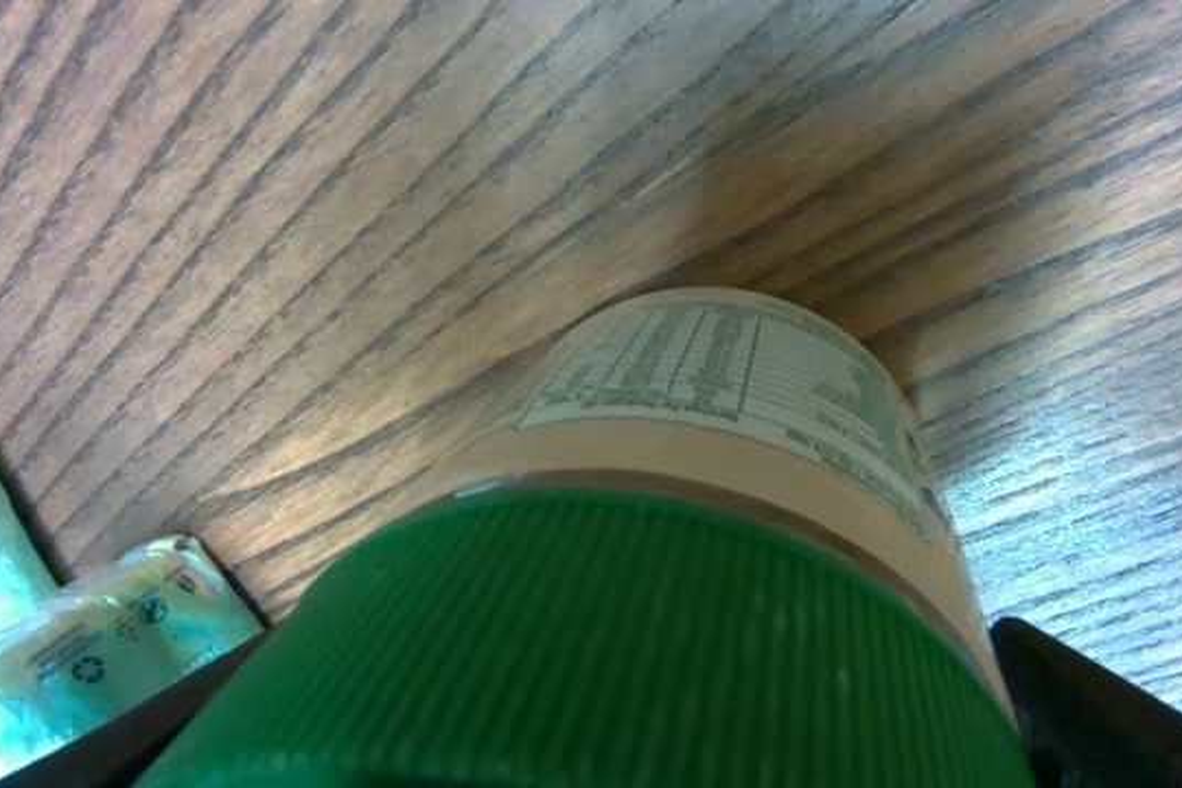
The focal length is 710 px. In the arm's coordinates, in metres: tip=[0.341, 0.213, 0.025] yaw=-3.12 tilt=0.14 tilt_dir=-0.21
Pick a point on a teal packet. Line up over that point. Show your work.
Teal packet: pixel (152, 616)
Spot straight below the gripper: (705, 522)
Gap right in the image ~ -0.101 m
Gap up in the image ~ -0.021 m
Image right, in the arm's axes = (cos(yaw), sin(yaw)) = (cos(-3.12), sin(-3.12)) = (-1.000, -0.022)
Image up, in the arm's axes = (-sin(yaw), cos(yaw)) = (0.022, -1.000)
Move = gap right * image right + gap up * image up = -0.101 * (-1.000, -0.022) + (-0.021) * (0.022, -1.000) = (0.101, 0.023) m
Goal = tip + move = (0.341, 0.213) + (0.101, 0.023) = (0.442, 0.236) m
Length of the move = sqrt(0.101**2 + 0.023**2) = 0.104 m
Lined up before the move (within 0.02 m)? 0.104 >= 0.02, so no
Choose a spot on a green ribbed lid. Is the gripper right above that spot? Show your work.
Green ribbed lid: pixel (557, 638)
Spot straight below the gripper: (705, 522)
Gap right in the image ~ -0.003 m
Gap up in the image ~ 0.032 m (measured in the arm's xy plane; from this camera angle, the point appears below the landing spot)
Image right, in the arm's axes = (cos(yaw), sin(yaw)) = (cos(-3.12), sin(-3.12)) = (-1.000, -0.022)
Image up, in the arm's axes = (-sin(yaw), cos(yaw)) = (0.022, -1.000)
Move = gap right * image right + gap up * image up = -0.003 * (-1.000, -0.022) + 0.032 * (0.022, -1.000) = (0.004, -0.032) m
Goal = tip + move = (0.341, 0.213) + (0.004, -0.032) = (0.345, 0.181) m
Length of the move = sqrt(0.004**2 + (-0.032)**2) = 0.032 m
Lined up (within 0.02 m)? 0.032 >= 0.02, so no
